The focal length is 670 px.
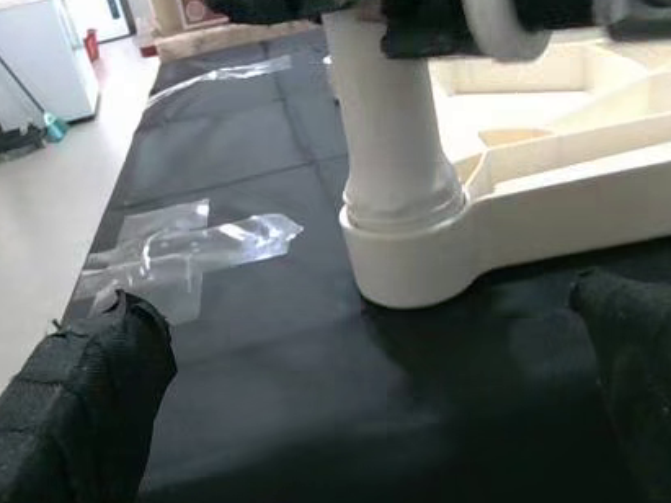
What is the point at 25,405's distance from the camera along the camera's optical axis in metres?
0.070

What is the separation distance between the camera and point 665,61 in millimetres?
419

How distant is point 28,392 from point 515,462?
0.583ft

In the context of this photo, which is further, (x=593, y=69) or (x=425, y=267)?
(x=593, y=69)

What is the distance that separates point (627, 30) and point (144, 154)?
18.66 inches

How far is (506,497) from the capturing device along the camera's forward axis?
8.48 inches

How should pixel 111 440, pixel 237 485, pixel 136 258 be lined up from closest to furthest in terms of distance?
pixel 111 440
pixel 237 485
pixel 136 258

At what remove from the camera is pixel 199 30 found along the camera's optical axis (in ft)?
4.057

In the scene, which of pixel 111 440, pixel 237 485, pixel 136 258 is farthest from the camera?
pixel 136 258

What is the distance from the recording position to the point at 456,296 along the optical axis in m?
0.286

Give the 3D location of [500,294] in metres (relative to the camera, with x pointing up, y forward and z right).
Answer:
(-0.018, 0.280, 0.069)

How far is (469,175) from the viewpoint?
0.287 m

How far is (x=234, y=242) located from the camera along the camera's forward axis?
0.375 meters

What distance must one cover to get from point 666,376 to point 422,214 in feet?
0.624

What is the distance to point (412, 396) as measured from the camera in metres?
0.239

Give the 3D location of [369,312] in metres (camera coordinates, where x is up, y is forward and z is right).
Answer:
(-0.027, 0.289, 0.015)

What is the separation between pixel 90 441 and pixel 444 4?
6.14 inches

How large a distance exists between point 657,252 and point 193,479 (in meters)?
0.209

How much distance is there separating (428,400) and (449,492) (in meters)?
0.032

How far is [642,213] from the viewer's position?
28.3 cm

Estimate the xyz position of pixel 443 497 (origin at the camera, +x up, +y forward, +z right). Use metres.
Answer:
(-0.079, 0.215, 0.035)

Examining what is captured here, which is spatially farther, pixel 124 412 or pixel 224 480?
pixel 224 480
